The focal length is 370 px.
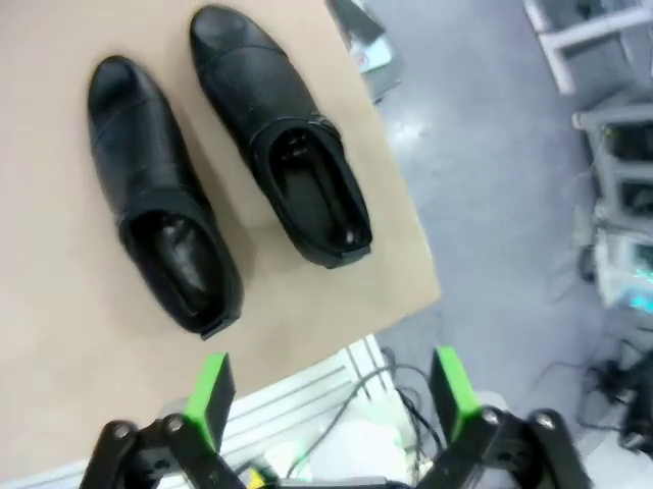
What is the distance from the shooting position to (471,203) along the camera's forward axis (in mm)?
1420

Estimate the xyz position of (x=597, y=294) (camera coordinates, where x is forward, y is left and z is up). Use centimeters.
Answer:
(176.0, -159.6, -26.6)

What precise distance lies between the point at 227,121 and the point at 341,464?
1.603 ft

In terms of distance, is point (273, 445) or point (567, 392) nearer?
point (273, 445)

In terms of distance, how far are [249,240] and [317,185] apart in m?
0.09

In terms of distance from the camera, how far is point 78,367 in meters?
0.33

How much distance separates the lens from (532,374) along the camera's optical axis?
1705 mm

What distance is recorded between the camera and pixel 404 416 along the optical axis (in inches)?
23.04

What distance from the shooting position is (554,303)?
1.66 meters

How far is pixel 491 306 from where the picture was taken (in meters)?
1.54

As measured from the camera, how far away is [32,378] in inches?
12.27

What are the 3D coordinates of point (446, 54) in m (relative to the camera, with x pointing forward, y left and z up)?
(1.289, -0.481, 0.784)

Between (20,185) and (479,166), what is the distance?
1.49 meters

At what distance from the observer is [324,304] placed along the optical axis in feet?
1.27

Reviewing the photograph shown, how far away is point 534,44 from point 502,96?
40.1 cm

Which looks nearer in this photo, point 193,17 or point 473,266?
point 193,17

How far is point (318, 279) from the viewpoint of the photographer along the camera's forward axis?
0.38 metres

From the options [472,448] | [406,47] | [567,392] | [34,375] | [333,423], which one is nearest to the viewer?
[472,448]

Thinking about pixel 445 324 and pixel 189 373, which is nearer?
pixel 189 373

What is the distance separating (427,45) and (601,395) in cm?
255.9

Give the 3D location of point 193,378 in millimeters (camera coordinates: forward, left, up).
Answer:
(363, 142, -138)

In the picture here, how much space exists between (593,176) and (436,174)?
3.411 ft

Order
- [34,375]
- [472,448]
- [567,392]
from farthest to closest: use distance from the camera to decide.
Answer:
[567,392] → [34,375] → [472,448]
